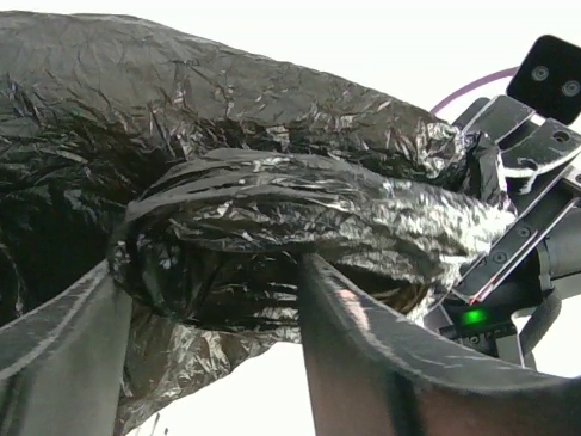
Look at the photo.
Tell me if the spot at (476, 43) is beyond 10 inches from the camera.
Yep
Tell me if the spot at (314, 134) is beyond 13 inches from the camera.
Nope
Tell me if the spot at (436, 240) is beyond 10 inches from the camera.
Nope
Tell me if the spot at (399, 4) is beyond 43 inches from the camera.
Nope
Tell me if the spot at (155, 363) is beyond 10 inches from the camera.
Nope
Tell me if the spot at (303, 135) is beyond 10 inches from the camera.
Nope
